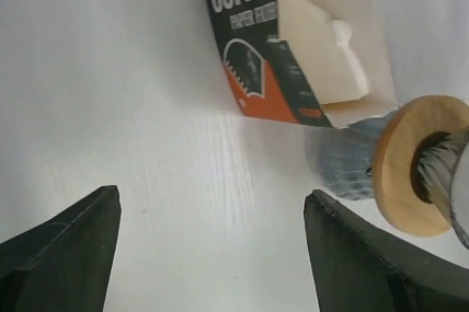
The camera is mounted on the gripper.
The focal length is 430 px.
lateral move to align with the round wooden collar at <424, 117> (millimeters; count right as positive)	+172
camera-to-round wooden collar at <424, 117> distance (millimeters)	341
